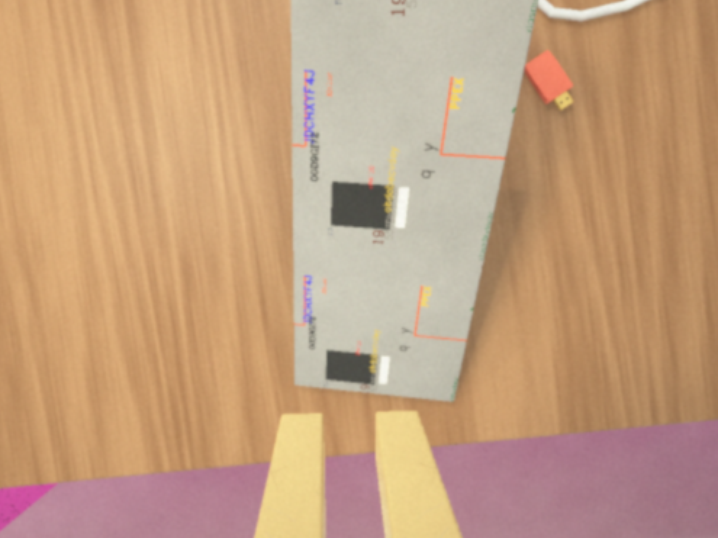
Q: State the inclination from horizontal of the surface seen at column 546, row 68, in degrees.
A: Around 0 degrees.
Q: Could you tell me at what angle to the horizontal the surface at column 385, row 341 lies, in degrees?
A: Around 27 degrees.
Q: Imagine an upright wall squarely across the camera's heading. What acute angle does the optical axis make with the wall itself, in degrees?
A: Around 5 degrees.
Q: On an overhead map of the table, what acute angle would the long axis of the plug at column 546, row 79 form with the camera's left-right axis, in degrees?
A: Around 56 degrees.
